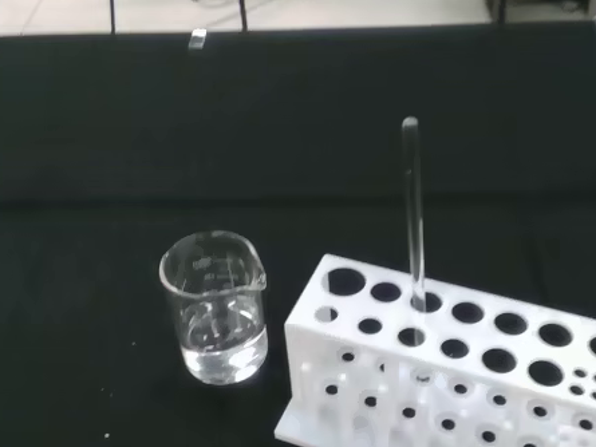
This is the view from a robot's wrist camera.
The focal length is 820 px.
Estimate how far from the lens the point at (540, 284) is.
~663 mm

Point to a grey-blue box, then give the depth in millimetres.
no grey-blue box in view

Do you see a white rack anywhere? Write 1 for yes and 0 for no.
1

Out of the point at (247, 440) and the point at (308, 242), which one is the farther away?
the point at (308, 242)

